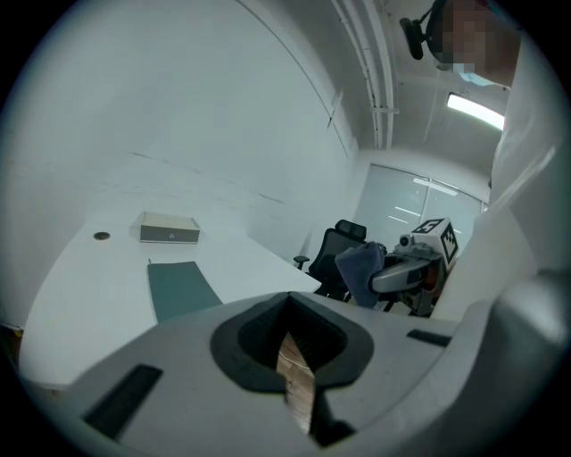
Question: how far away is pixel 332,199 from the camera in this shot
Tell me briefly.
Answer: The range from the camera to pixel 332,199 is 1.73 m.

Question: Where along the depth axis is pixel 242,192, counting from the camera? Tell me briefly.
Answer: From the lens, pixel 242,192 is about 0.74 m away.

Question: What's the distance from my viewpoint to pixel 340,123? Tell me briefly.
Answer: In this image, the depth of pixel 340,123 is roughly 1.26 m.

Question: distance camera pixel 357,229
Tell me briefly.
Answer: The distance between the lens and pixel 357,229 is 1.26 m.

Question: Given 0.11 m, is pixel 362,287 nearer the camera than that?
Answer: no

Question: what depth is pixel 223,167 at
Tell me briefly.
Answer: From the lens, pixel 223,167 is about 0.61 m away.

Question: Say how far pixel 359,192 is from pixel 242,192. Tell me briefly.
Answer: Measured in 3D, the distance from pixel 359,192 to pixel 242,192 is 1.97 m.

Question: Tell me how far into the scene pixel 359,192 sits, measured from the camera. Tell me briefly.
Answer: The camera is separated from pixel 359,192 by 2.01 m.

